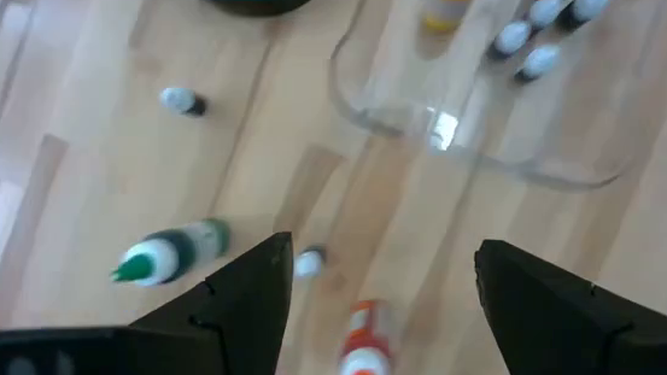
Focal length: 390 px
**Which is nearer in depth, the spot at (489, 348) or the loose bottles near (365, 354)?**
the loose bottles near (365, 354)

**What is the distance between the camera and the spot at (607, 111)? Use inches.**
11.4 in

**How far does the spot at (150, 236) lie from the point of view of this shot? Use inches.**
10.0 in

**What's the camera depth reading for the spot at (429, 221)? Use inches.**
12.3 in

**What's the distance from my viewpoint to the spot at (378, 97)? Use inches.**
12.3 in

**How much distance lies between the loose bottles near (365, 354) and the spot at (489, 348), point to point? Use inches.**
5.2 in

